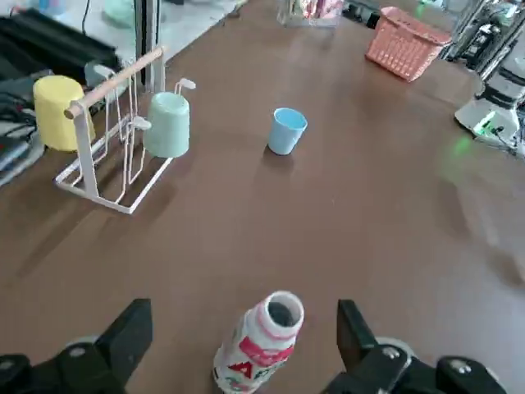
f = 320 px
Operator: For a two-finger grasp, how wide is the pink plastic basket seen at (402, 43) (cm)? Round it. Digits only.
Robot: 25
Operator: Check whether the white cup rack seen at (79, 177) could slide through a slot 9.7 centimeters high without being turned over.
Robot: no
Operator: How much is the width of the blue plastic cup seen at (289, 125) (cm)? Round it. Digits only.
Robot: 6
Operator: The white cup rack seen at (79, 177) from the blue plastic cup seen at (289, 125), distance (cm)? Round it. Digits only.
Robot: 44
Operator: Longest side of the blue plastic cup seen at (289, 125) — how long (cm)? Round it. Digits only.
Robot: 11
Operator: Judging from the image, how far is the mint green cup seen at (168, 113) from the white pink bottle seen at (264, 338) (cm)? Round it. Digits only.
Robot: 34
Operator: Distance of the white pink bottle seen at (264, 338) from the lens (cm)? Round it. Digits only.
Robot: 28
